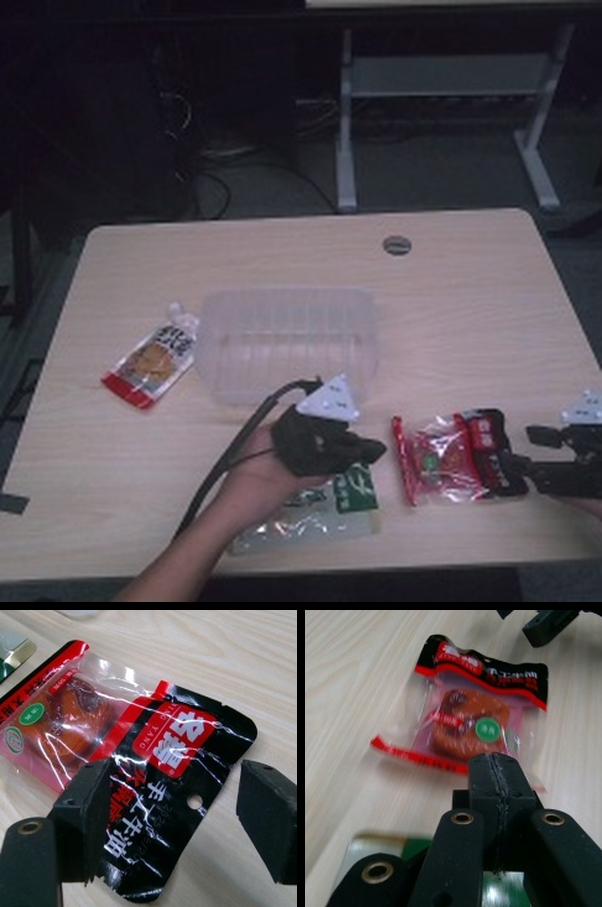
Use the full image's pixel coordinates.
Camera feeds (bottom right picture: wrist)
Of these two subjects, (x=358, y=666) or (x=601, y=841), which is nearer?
(x=601, y=841)

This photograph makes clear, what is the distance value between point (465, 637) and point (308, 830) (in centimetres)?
22.5

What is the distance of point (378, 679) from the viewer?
0.755ft

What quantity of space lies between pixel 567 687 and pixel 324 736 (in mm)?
214

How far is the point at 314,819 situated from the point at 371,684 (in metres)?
0.118

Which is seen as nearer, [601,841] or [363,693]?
[601,841]

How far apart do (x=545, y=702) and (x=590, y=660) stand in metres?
0.102

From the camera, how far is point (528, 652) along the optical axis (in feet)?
0.893

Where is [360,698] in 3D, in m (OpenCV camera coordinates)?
(-0.074, -0.048, 0.217)

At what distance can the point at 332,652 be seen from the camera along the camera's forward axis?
244 millimetres

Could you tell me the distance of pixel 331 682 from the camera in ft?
0.734

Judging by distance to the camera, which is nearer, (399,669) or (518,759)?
(518,759)

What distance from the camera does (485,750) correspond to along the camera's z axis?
0.175m

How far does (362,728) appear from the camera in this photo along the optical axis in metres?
0.201

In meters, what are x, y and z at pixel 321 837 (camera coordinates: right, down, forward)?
(-0.075, 0.045, 0.156)

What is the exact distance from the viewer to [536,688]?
227mm

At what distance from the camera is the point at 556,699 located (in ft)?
0.779

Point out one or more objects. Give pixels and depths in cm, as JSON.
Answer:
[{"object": "red snack packet", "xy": [477, 721], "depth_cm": 18.1}]
